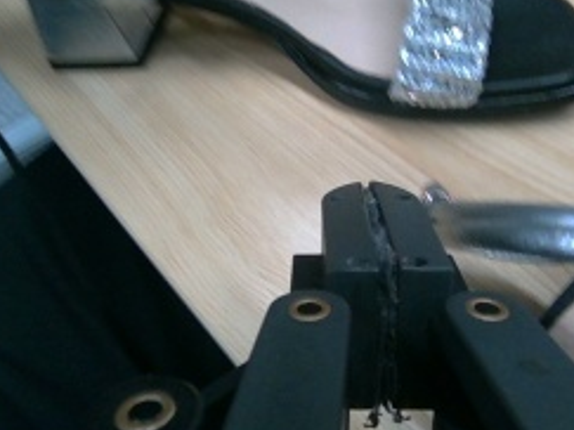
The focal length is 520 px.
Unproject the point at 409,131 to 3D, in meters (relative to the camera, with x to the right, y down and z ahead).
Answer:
(0.047, -0.032, 0.192)

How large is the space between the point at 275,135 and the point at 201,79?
51mm

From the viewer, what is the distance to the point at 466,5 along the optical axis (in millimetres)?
173

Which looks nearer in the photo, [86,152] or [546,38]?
[546,38]

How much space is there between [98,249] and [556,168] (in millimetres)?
163

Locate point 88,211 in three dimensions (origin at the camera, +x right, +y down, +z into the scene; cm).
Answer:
(-7.3, -0.2, 19.5)

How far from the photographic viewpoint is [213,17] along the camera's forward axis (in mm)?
251

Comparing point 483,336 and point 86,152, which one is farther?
point 86,152

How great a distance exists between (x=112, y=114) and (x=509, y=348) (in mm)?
197

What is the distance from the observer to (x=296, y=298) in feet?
0.24

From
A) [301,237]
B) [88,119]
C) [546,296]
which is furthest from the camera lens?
[88,119]

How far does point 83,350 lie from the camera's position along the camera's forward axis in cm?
16.5

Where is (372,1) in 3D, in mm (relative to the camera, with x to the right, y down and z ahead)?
(37, -93, 218)

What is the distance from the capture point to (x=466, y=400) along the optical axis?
6.5 cm

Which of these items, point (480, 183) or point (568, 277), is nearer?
point (568, 277)

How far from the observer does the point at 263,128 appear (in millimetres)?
203

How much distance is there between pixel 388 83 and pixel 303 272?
0.12 metres

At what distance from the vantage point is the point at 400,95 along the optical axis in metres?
0.18

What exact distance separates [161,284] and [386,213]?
102 mm

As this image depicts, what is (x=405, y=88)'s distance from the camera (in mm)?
176

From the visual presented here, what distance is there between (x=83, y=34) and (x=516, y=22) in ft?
0.60

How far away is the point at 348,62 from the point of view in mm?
194

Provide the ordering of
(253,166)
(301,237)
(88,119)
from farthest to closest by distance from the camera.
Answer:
(88,119) → (253,166) → (301,237)
